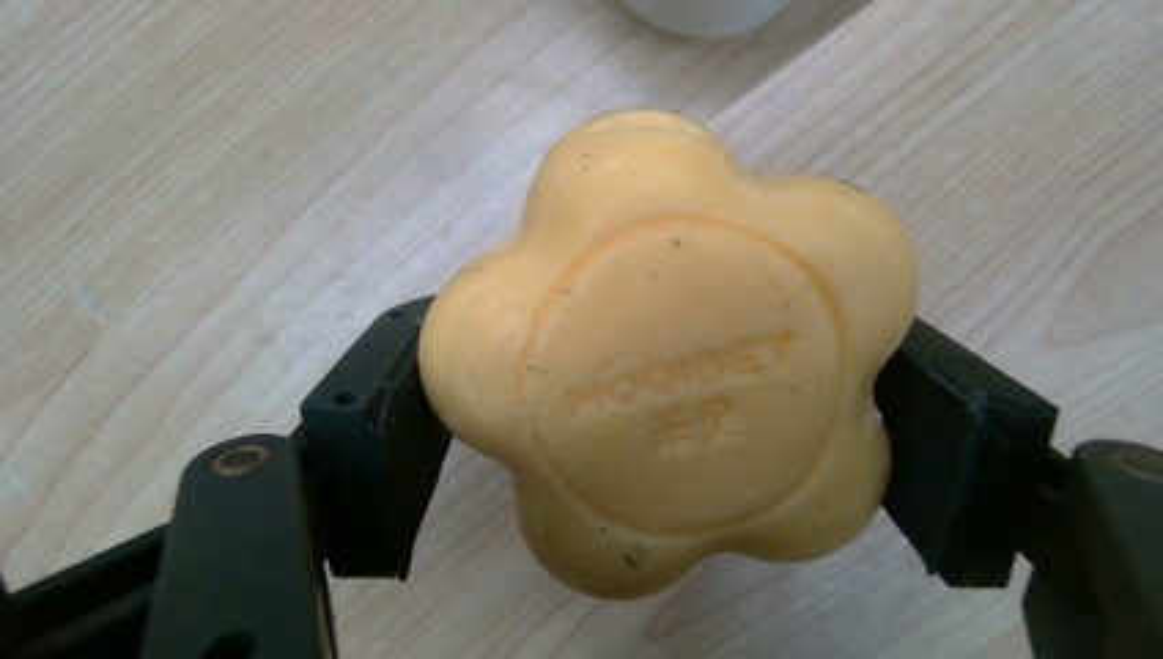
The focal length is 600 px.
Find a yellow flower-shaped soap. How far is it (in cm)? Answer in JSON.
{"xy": [656, 350], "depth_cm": 6.3}
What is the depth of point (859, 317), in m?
0.066
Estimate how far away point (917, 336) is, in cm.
8.2
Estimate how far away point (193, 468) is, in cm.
6.7
